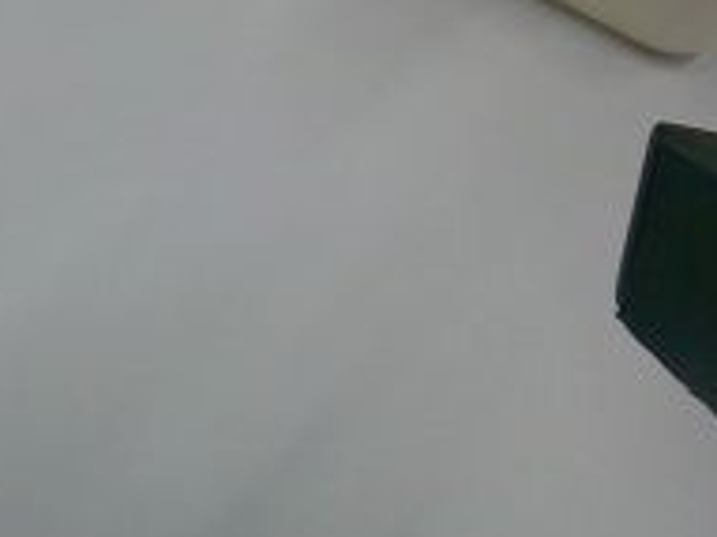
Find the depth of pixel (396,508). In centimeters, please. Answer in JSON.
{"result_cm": 21.9}
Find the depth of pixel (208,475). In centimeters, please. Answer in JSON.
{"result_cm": 21.2}
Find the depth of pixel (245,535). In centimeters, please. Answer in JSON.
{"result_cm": 20.6}
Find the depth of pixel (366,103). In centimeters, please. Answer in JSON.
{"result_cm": 31.4}
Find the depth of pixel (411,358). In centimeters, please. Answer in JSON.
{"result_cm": 24.8}
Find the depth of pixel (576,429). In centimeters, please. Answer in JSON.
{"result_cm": 24.7}
